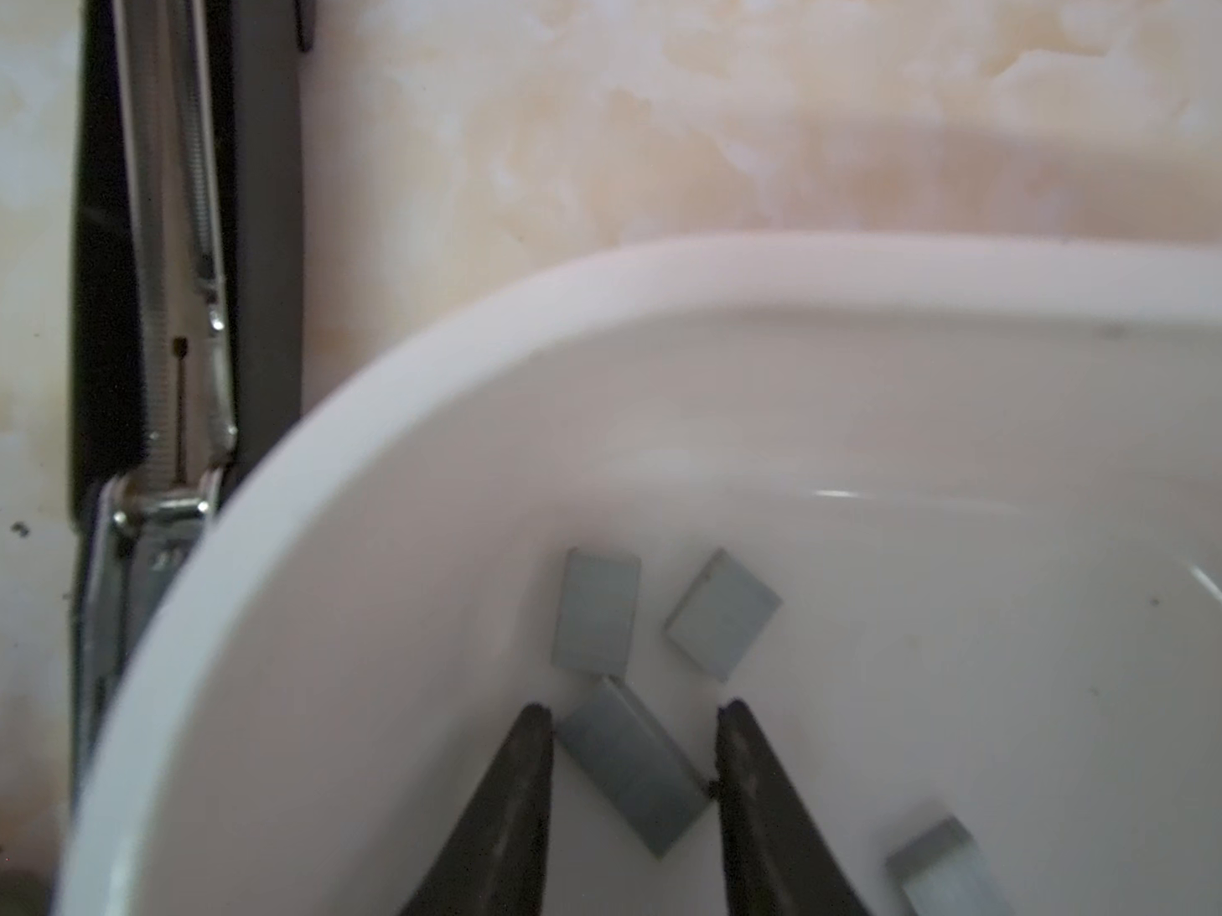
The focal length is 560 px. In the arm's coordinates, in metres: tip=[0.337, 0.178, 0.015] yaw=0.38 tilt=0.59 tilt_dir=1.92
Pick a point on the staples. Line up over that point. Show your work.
Staples: at (632, 768)
Where the gripper would land: (623, 724)
Offset right in the image ≈ 0.001 m
Offset up in the image ≈ -0.007 m
Image right, in the arm's axes = (cos(yaw), sin(yaw)) = (cos(0.38), sin(0.38)) = (0.929, 0.371)
Image up, in the arm's axes = (-sin(yaw), cos(yaw)) = (-0.371, 0.929)
Move = offset right × image right + offset up × image up = 0.001 × (0.929, 0.371) + (-0.007) × (-0.371, 0.929) = (0.004, -0.006) m
Target = tip + move = (0.337, 0.178) + (0.004, -0.006) = (0.341, 0.172) m
Length of the move = √(0.004² + (-0.006)²) = 0.007 m
Already lined up (within 0.02 m)? 0.007 < 0.02, so yes
